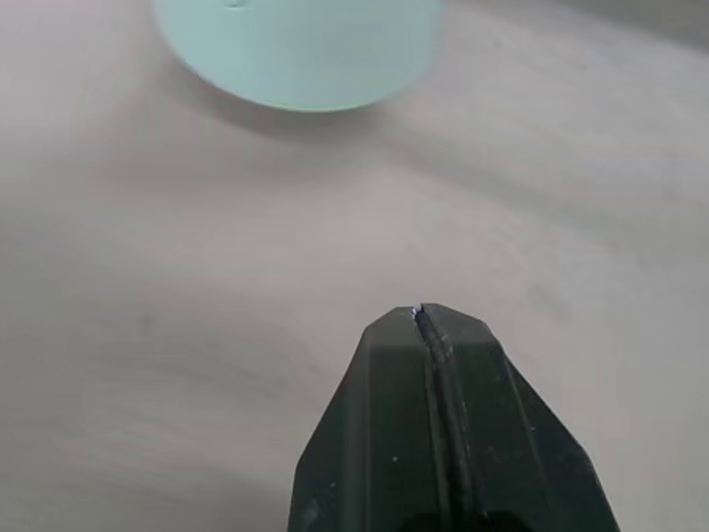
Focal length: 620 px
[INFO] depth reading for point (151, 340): 15.1 centimeters
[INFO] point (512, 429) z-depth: 6.4 centimeters
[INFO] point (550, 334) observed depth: 16.9 centimeters
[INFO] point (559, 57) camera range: 25.7 centimeters
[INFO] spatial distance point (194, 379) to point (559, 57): 20.2 centimeters
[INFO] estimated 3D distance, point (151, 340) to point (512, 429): 10.9 centimeters
